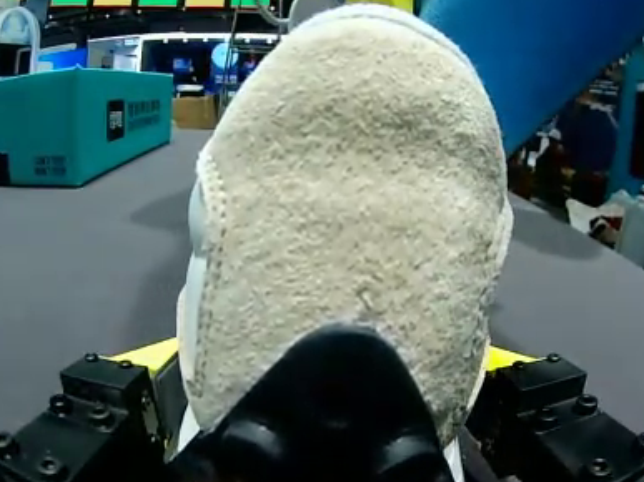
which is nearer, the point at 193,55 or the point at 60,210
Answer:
the point at 60,210
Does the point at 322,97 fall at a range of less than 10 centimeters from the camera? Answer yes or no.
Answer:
yes
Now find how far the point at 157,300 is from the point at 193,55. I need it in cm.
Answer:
about 500.3 centimeters
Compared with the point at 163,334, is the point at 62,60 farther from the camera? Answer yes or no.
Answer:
yes
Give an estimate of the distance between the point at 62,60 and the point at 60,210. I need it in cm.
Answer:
about 608.1 centimeters
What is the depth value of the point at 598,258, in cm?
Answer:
about 28.1 centimeters
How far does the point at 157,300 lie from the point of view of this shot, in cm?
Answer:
about 17.9 centimeters
